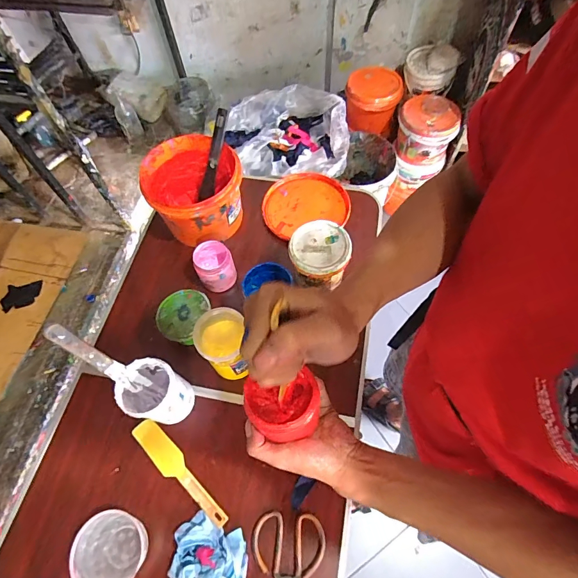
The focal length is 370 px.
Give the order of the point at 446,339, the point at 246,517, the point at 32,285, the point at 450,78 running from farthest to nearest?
the point at 32,285 > the point at 450,78 > the point at 246,517 > the point at 446,339

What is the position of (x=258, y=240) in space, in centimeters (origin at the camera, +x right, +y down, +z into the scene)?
(-8.1, -12.9, 99.3)

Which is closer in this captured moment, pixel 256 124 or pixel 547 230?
pixel 547 230

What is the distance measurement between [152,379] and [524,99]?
69.9 centimetres

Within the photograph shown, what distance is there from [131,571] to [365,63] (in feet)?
5.895

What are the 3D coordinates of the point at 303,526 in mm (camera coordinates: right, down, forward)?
(25, 410, 644)

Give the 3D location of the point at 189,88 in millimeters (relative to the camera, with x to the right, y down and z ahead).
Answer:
(-505, -1015, 1891)

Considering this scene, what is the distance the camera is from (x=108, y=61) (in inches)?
76.34

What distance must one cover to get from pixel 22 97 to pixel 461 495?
147.6 cm

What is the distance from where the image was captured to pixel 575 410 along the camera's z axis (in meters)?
0.230

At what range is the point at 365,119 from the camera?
1477mm

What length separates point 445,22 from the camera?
4.635 ft

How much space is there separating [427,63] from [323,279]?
1113 mm

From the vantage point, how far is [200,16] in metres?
1.570

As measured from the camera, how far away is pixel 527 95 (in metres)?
0.305

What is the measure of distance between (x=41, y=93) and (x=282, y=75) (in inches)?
41.74

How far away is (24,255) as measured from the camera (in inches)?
63.80

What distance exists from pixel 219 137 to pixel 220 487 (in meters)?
0.718

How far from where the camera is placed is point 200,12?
155.7cm

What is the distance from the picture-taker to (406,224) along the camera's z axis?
0.398m

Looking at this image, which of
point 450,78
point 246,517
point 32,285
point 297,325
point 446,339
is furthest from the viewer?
point 32,285

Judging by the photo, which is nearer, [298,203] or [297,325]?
[297,325]

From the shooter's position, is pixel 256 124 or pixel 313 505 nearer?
pixel 313 505
